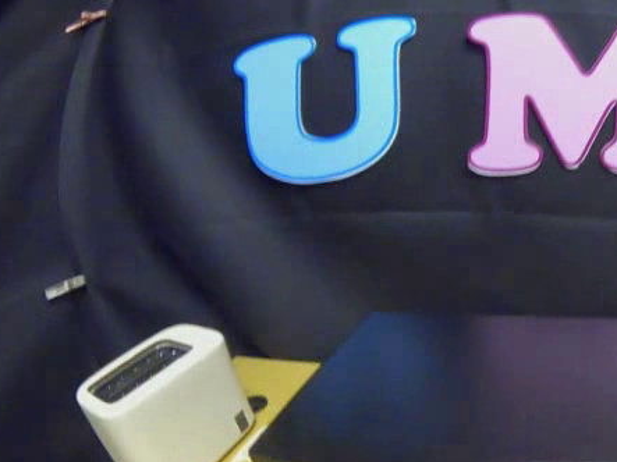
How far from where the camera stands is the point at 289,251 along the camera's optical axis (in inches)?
32.09

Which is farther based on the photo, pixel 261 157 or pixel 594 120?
pixel 261 157

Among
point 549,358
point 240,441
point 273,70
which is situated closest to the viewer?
point 549,358

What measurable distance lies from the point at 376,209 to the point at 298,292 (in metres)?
0.23

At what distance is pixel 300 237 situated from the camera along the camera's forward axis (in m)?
0.80

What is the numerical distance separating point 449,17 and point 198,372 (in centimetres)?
64.3

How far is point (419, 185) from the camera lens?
2.276 ft

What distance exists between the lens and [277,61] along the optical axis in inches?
29.62

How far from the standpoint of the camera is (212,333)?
54.7 centimetres

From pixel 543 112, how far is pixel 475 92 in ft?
0.35

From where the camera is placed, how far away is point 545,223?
24.43 inches

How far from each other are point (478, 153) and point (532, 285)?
0.847 feet

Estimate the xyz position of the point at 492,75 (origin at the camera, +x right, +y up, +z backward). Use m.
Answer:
(0.238, 0.271, -0.608)

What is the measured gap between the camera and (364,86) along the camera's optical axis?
0.70m

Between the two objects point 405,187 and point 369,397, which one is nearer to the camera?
point 369,397

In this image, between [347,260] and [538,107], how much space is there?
1.349 ft

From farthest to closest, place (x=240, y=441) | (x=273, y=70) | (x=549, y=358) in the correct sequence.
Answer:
(x=273, y=70), (x=240, y=441), (x=549, y=358)

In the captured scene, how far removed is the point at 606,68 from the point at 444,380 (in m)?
0.56

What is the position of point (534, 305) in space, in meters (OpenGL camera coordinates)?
(0.359, -0.135, -0.657)

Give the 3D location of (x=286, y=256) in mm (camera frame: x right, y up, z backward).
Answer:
(-40, -49, -820)

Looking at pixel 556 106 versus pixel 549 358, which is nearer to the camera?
pixel 549 358

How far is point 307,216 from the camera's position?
0.79 meters

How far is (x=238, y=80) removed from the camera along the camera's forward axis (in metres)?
0.79
